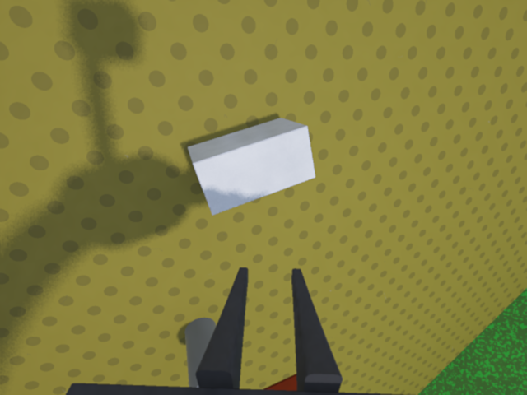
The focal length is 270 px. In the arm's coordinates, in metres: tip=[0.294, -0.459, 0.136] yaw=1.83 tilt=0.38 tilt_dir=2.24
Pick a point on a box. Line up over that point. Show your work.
Box: at (253, 163)
Spot straight below the gripper: (221, 184)
Error right in the image ≈ 0.016 m
Error up in the image ≈ 0.037 m
Image right, in the arm's axes = (cos(yaw), sin(yaw)) = (cos(1.83), sin(1.83)) = (-0.256, 0.967)
Image up, in the arm's axes = (-sin(yaw), cos(yaw)) = (-0.967, -0.256)
Move = error right * image right + error up * image up = 0.016 * (-0.256, 0.967) + 0.037 * (-0.967, -0.256) = (-0.040, 0.006) m
Goal = tip + move = (0.294, -0.459) + (-0.040, 0.006) = (0.254, -0.453) m
Distance to move = sqrt((-0.040)^2 + 0.006^2) = 0.040 m
Lined up before the move (within 0.02 m)? 0.040 >= 0.02, so no
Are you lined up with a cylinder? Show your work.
Cylinder: at (197, 345)
Spot straight below the gripper: (221, 184)
Error right in the image ≈ -0.043 m
Error up in the image ≈ -0.172 m
Image right, in the arm's axes = (cos(yaw), sin(yaw)) = (cos(1.83), sin(1.83)) = (-0.256, 0.967)
Image up, in the arm's axes = (-sin(yaw), cos(yaw)) = (-0.967, -0.256)
Move = error right * image right + error up * image up = -0.043 * (-0.256, 0.967) + (-0.172) * (-0.967, -0.256) = (0.177, 0.002) m
Goal = tip + move = (0.294, -0.459) + (0.177, 0.002) = (0.471, -0.457) m
Distance to move = sqrt(0.177^2 + 0.002^2) = 0.177 m
Lined up (within 0.02 m)? 0.177 >= 0.02, so no
